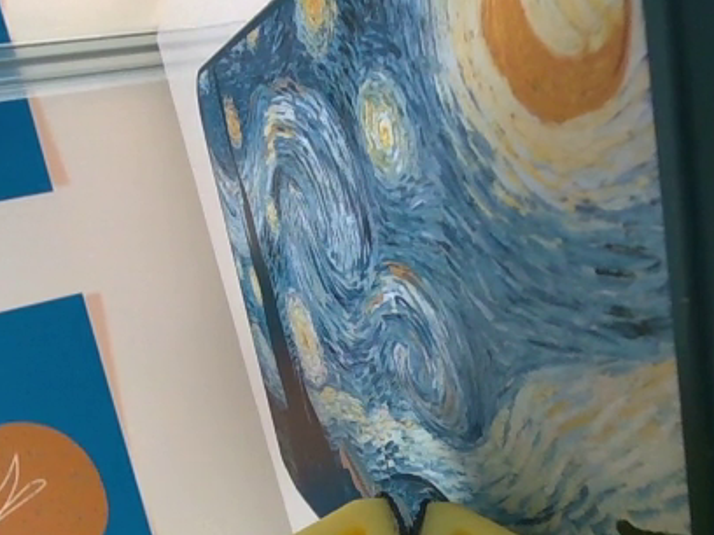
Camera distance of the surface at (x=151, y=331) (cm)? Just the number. 74.3
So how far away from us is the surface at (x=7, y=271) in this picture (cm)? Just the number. 70.4
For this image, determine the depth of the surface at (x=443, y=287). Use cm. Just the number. 9.4
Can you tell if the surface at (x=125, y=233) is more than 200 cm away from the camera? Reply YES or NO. NO.
